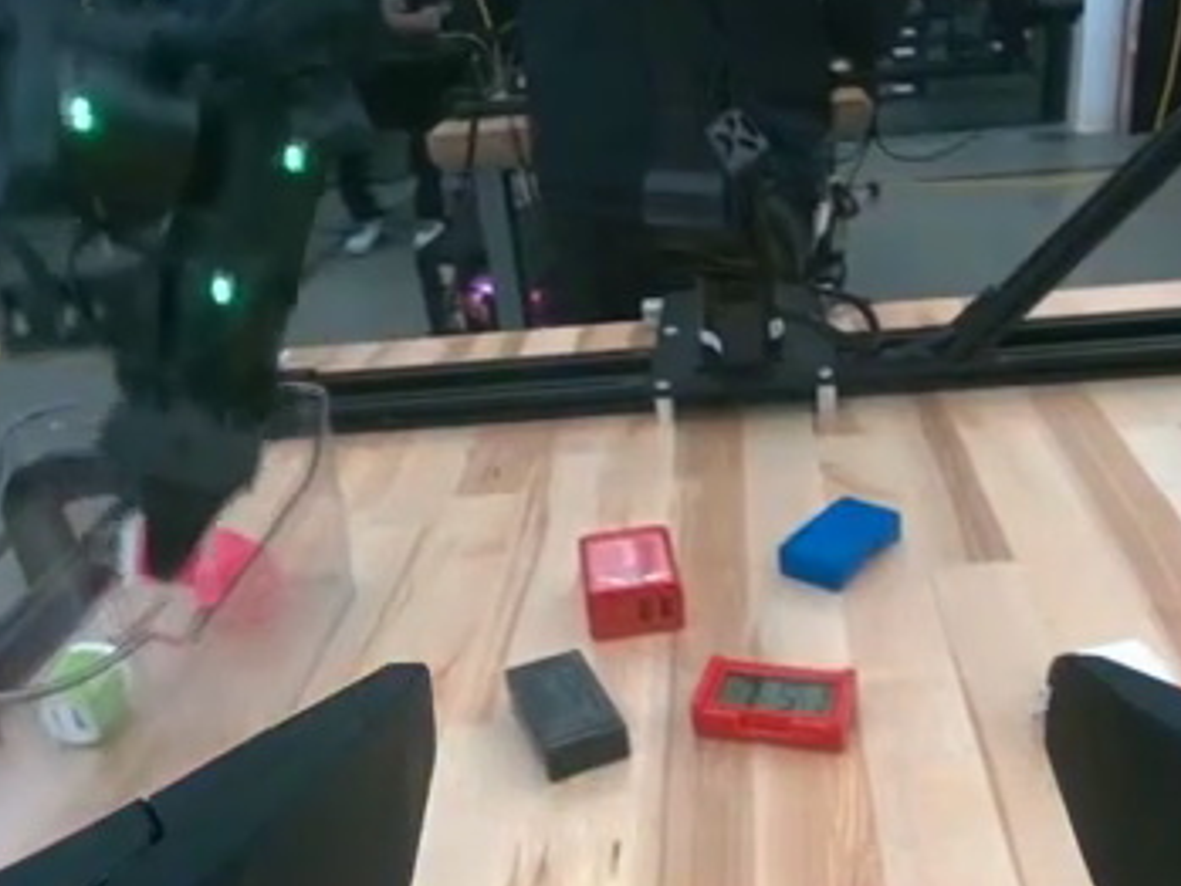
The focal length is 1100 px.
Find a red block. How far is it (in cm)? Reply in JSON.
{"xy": [631, 573], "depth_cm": 52.4}
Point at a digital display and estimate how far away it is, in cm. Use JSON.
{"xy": [742, 691], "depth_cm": 45.7}
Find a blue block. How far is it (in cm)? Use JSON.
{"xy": [847, 535], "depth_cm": 55.6}
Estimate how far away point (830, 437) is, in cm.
69.5
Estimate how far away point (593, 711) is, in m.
0.451
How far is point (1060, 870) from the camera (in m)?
0.374
